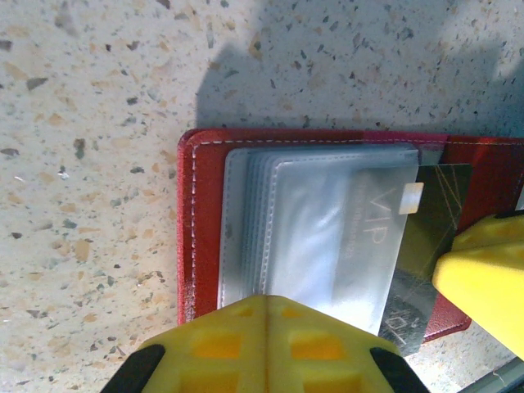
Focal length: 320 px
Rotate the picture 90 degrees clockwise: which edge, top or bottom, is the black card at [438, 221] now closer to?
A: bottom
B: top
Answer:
A
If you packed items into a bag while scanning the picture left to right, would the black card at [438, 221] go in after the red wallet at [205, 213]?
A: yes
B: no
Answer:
A
